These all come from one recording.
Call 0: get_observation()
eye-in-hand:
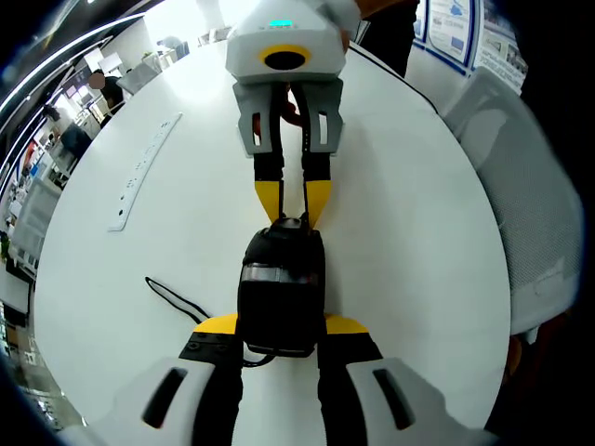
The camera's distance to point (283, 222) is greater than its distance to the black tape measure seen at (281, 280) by 3 centimeters.
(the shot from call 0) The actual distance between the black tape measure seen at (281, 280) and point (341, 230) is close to 12 centimeters.
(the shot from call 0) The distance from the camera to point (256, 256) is 9 centimeters.
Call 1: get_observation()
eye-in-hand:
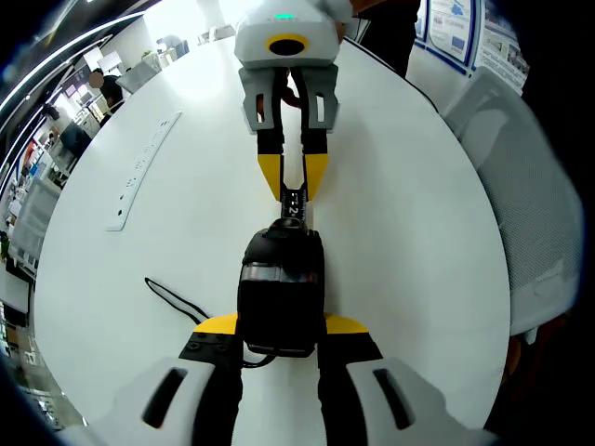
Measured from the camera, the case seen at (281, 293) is 9 centimeters away.
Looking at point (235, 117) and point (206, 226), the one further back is point (235, 117).
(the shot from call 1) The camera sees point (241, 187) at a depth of 22 centimeters.
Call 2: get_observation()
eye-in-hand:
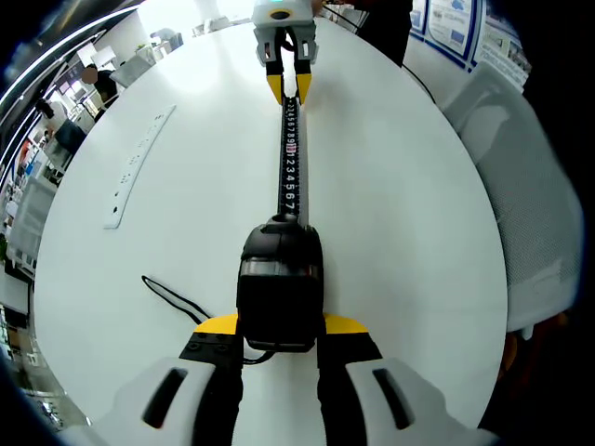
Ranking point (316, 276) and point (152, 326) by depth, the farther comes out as point (152, 326).
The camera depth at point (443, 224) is 18 centimeters.
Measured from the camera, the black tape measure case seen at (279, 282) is 9 centimeters away.
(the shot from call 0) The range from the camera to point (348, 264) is 17 centimeters.
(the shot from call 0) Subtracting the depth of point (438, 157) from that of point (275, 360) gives -9 centimeters.
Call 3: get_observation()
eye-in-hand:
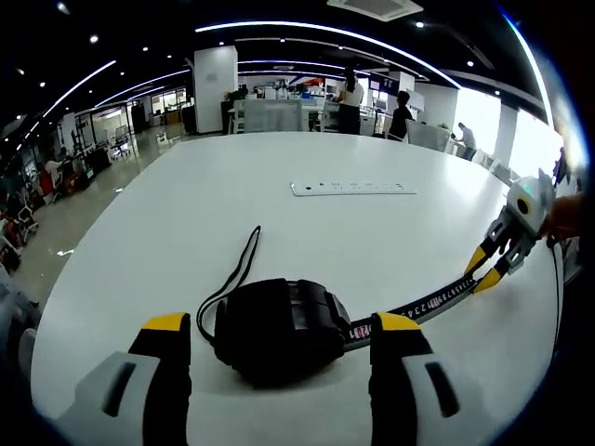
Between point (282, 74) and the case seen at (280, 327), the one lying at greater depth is point (282, 74).
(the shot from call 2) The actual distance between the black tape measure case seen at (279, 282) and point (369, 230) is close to 13 centimeters.
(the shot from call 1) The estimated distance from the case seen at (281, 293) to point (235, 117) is 31 centimeters.
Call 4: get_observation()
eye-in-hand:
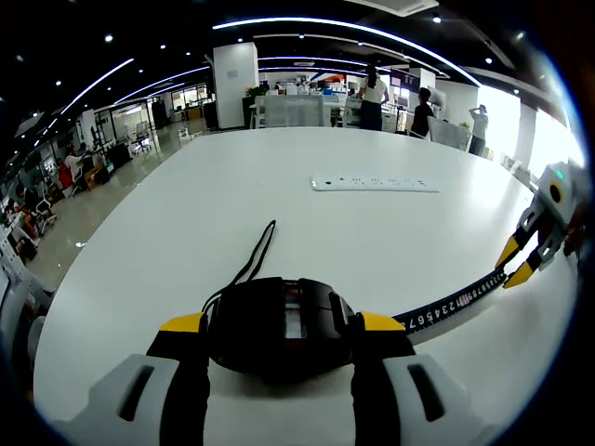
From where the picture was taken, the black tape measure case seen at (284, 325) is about 8 centimeters away.
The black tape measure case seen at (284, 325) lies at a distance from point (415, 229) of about 26 centimeters.
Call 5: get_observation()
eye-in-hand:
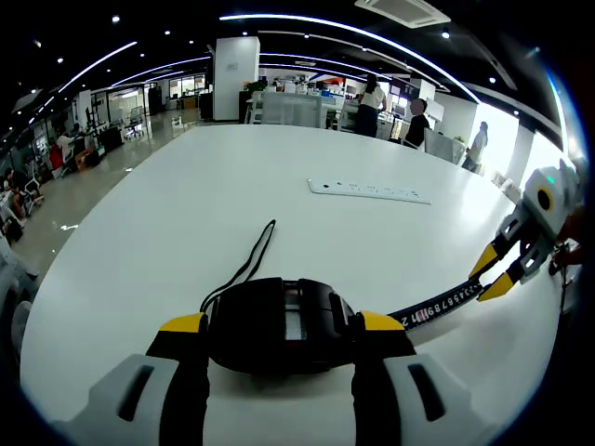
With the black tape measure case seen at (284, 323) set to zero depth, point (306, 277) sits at 12 centimeters.
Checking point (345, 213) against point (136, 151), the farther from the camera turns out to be point (136, 151).
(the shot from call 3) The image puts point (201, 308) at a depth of 16 centimeters.
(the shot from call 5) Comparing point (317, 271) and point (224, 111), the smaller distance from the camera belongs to point (317, 271).
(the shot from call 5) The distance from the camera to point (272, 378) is 12 centimeters.
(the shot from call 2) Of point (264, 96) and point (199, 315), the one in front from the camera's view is point (199, 315).
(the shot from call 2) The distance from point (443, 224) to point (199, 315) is 28 centimeters.
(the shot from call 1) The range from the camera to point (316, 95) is 14 centimeters.
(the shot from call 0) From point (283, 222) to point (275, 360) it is 12 centimeters.
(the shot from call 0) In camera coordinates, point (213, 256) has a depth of 19 centimeters.
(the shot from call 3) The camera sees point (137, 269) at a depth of 19 centimeters.
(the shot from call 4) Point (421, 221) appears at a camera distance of 26 centimeters.
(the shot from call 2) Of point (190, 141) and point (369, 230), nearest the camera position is point (369, 230).
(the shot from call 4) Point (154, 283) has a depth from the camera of 18 centimeters.
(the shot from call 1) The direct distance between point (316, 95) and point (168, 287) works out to 24 centimeters.
